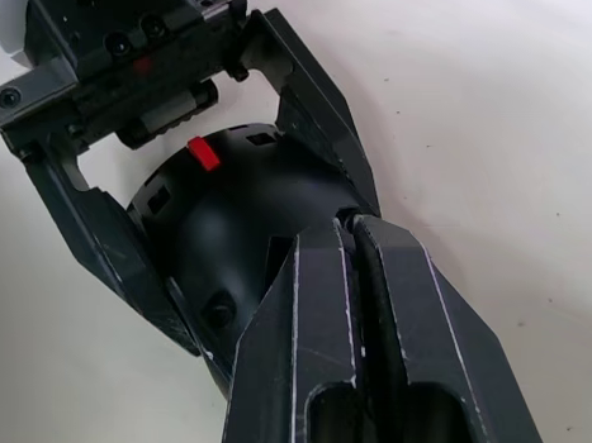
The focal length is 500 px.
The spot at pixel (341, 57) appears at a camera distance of 0.192 metres.
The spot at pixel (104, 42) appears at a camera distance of 0.123 metres.
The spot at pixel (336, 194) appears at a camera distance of 0.129 metres.
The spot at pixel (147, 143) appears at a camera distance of 0.184 metres.
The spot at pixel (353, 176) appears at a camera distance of 0.137 metres.
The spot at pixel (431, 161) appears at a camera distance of 0.160 metres.
